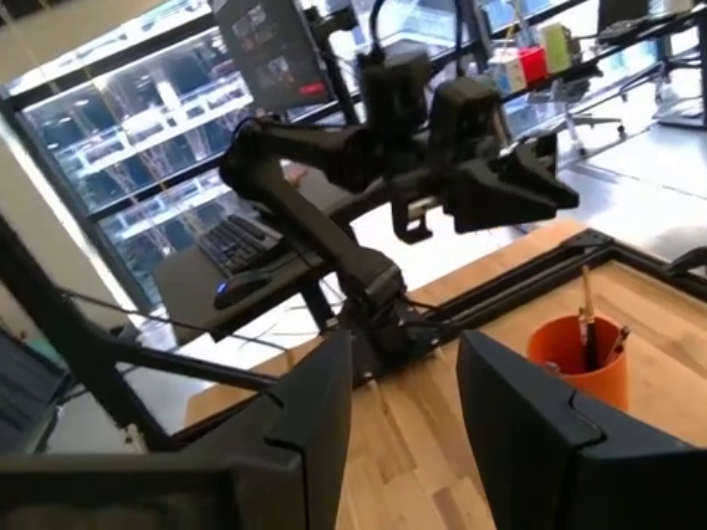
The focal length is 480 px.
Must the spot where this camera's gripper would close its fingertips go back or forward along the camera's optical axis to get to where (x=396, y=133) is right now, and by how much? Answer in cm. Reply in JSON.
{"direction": "forward", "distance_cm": 33.7}

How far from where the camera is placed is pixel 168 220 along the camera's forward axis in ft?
11.752

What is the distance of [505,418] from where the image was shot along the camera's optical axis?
76 mm

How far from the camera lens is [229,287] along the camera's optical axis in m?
0.995

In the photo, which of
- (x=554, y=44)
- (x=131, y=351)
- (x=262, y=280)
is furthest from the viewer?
(x=554, y=44)

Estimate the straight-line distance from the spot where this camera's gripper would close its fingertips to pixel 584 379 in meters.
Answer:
0.351

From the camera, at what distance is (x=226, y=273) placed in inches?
43.45

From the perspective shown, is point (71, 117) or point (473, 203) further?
point (71, 117)

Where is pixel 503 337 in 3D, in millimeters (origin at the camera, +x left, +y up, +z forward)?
(-210, -102, 666)

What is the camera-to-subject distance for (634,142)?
318.0cm

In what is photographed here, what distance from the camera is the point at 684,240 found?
2067 mm

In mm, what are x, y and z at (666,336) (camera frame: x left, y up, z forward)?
(-371, -85, 552)

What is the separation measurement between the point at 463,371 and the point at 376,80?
1.226ft

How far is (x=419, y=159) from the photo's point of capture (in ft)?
1.397

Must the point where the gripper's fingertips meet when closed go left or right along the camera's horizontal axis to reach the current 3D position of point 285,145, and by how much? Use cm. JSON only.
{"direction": "left", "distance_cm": 9.6}

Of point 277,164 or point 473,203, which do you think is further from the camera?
point 277,164

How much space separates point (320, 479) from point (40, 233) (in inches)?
148.21

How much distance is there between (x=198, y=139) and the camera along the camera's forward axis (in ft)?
11.292

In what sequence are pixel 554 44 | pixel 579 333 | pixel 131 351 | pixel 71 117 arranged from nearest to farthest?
pixel 579 333, pixel 131 351, pixel 554 44, pixel 71 117

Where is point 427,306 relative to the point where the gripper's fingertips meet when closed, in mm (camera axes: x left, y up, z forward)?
(-105, -48, 647)

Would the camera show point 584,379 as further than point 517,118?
No

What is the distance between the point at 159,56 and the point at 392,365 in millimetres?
3268

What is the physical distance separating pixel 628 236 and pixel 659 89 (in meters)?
1.936

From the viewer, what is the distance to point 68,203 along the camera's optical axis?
3335mm

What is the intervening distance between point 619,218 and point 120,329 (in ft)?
11.080

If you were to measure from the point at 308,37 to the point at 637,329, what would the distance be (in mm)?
798

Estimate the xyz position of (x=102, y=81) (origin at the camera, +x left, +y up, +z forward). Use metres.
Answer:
(1.671, 1.222, 3.198)
